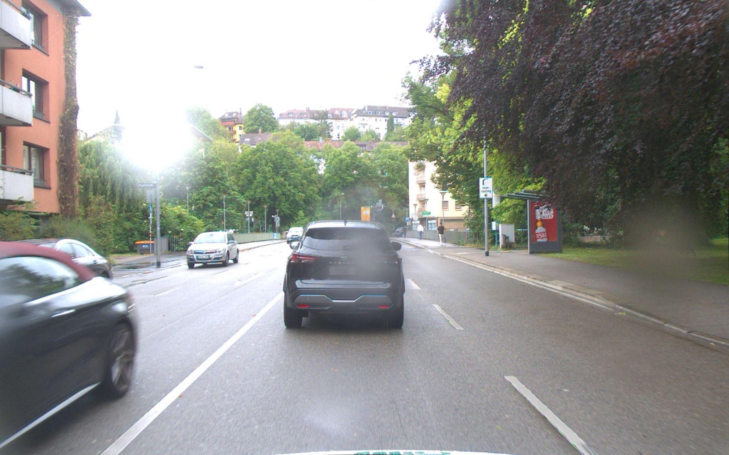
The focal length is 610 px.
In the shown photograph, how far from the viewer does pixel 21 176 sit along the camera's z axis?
2185cm

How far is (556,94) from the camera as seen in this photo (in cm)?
1558

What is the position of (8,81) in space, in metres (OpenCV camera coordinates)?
(-13.58, -5.09, 23.01)

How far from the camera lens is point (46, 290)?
452 centimetres

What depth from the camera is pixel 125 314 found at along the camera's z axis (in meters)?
5.67

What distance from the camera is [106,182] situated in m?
39.6

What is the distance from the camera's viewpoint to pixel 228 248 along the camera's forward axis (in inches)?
1048

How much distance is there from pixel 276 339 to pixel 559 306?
5926mm

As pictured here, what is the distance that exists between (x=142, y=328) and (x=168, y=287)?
37.6 ft

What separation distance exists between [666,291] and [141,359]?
10354mm

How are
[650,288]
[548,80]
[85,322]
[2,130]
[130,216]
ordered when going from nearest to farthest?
1. [85,322]
2. [650,288]
3. [548,80]
4. [2,130]
5. [130,216]

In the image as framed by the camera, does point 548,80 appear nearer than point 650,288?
No

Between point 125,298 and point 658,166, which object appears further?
point 658,166

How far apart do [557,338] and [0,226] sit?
58.7ft

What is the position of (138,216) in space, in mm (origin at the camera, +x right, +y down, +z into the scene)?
(-15330, -467, 40447)

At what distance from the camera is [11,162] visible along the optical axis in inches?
911

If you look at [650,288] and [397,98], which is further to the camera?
[397,98]

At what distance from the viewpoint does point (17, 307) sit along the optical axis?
4314 millimetres

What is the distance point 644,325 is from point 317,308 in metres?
5.12

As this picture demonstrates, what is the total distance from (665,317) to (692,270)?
270 inches

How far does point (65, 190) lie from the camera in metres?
27.3

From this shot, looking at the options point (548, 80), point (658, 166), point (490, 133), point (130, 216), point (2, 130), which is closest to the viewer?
point (658, 166)

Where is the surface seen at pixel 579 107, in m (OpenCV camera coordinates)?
(4.93, -2.61, 14.48)
